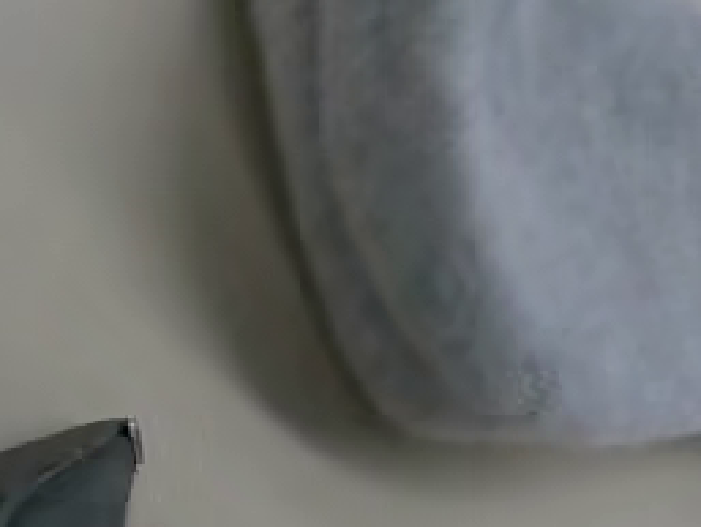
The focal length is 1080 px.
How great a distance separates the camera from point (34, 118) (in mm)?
106

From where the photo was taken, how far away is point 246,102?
12.1cm

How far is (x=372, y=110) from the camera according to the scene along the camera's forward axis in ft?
0.374

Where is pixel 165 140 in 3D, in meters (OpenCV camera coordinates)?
(-0.019, -0.012, 0.113)

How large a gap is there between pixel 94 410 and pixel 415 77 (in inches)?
1.84

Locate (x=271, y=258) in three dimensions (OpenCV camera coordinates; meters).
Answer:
(-0.008, 0.000, 0.117)

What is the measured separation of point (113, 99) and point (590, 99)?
67 mm

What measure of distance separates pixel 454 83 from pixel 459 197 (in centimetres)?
1.2

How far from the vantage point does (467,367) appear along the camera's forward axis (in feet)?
0.363

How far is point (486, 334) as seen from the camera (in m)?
0.110

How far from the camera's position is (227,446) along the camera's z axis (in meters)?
0.107

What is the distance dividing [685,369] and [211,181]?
68 mm

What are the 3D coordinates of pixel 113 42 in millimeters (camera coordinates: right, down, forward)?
(-24, -22, 113)

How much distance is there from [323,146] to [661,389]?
5.2 cm

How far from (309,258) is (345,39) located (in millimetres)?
24

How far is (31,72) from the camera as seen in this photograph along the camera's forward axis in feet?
0.351

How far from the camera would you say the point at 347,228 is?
0.116 meters

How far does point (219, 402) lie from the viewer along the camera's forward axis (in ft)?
0.355
